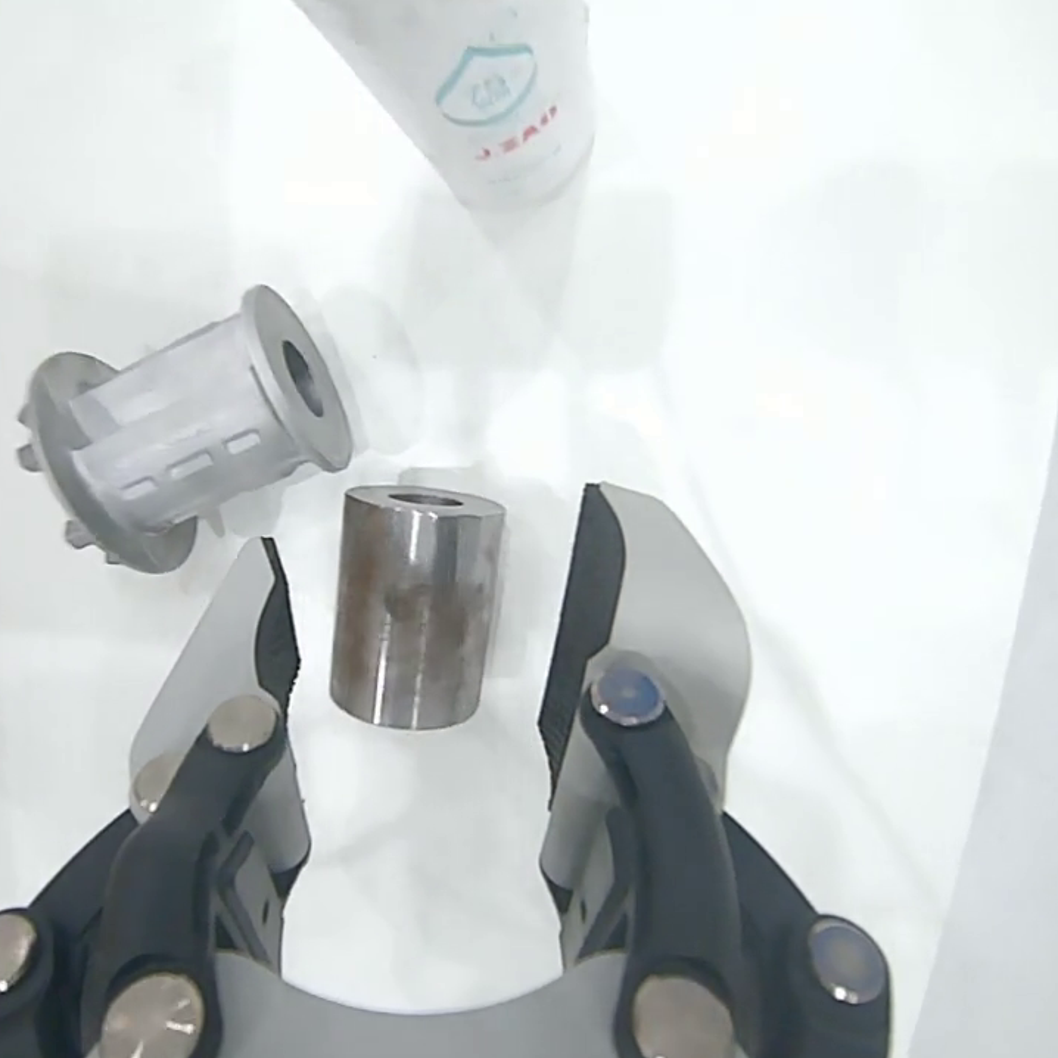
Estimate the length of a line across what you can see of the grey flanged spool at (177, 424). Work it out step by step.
Physical size ~ 6.9 cm
Opposite edges: (57, 497), (315, 342)
Size in the image = sqrt((315 - 57)**2 + (497 - 342)**2) = 301 px
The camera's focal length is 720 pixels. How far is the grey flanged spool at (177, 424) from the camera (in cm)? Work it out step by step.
Distance = focal length * physical size / size in the image = 720 * 6.9 / 301 = 16.5 cm
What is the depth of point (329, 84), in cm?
17.9
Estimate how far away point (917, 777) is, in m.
0.172
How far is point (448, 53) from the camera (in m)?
0.096
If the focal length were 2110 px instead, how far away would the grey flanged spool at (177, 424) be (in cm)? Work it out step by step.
Distance = focal length * physical size / size in the image = 2110 * 6.9 / 301 = 48.4 cm
